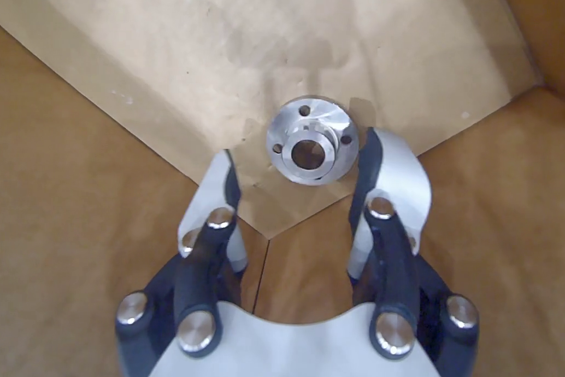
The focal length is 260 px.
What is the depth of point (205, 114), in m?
0.165
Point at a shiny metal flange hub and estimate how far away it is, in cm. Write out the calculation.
Location: (312, 143)
Edge pixels: (266, 141), (358, 141)
Span in pixels = 358 - 266 = 92 px
True span ~ 5.4 cm
Depth = focal length * true span / span in pixels = 260 * 5.4 / 92 = 15.3 cm
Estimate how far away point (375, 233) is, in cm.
8.0
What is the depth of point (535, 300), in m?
0.080
